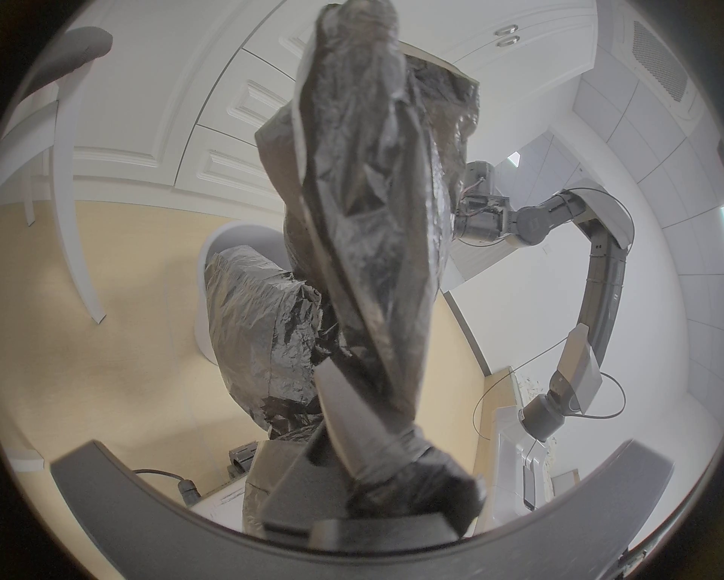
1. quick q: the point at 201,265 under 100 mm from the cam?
nope
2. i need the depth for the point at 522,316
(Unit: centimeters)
roughly 171.3 cm
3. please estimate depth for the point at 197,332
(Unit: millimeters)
roughly 314 mm
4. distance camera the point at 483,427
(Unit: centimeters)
roughly 120.2 cm
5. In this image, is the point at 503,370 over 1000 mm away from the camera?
yep
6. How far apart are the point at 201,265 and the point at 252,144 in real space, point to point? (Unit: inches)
roughly 15.0 in
